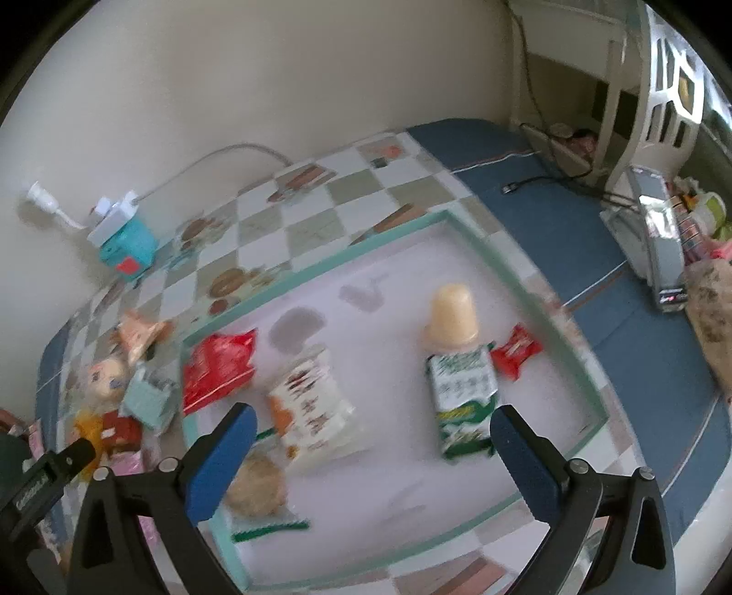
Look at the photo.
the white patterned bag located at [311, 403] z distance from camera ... 189 millimetres
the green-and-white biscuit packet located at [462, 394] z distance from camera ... 169 millimetres
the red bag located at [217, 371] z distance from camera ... 187 millimetres
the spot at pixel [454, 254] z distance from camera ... 252 millimetres
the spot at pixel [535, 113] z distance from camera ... 371 millimetres
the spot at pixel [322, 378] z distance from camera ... 199 millimetres
